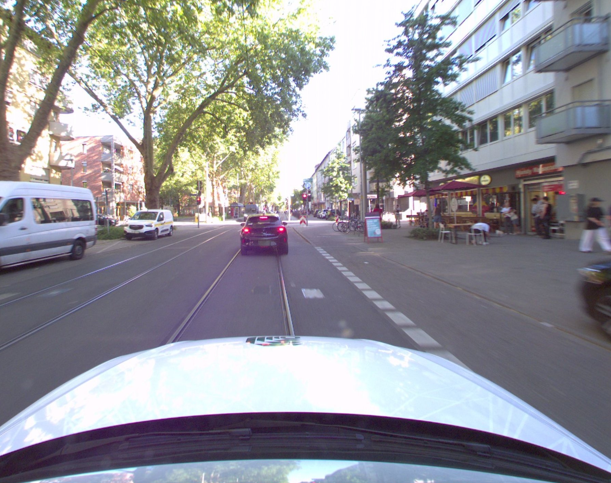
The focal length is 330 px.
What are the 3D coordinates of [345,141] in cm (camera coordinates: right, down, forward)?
(687, -1827, 6095)

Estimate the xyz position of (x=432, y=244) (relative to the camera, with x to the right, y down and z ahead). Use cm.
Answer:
(491, 6, 1401)

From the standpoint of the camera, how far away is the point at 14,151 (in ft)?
37.4

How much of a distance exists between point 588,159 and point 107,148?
57735mm

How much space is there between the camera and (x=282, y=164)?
74.9 meters

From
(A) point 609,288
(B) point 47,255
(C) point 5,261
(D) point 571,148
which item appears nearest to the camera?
(A) point 609,288

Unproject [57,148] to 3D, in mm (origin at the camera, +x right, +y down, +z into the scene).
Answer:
(-23102, -8412, 27657)

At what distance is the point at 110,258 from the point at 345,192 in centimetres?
3768

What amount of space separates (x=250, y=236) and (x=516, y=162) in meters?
14.2

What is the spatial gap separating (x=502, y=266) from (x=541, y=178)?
10.9 metres

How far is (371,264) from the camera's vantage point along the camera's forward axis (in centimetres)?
971

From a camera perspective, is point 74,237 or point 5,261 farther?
point 74,237

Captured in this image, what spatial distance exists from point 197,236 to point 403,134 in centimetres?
1339

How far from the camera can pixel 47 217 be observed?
9.55 meters

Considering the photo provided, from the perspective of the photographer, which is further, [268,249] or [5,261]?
[268,249]

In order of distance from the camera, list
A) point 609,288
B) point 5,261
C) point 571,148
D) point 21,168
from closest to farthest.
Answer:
point 609,288 → point 5,261 → point 21,168 → point 571,148

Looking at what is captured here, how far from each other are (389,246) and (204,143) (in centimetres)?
2261

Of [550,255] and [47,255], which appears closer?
[47,255]

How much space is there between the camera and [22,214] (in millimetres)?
8452

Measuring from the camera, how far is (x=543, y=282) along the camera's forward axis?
7163 mm

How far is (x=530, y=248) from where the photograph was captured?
12.0 metres

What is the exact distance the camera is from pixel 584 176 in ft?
44.9

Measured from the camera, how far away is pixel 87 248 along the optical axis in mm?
11674
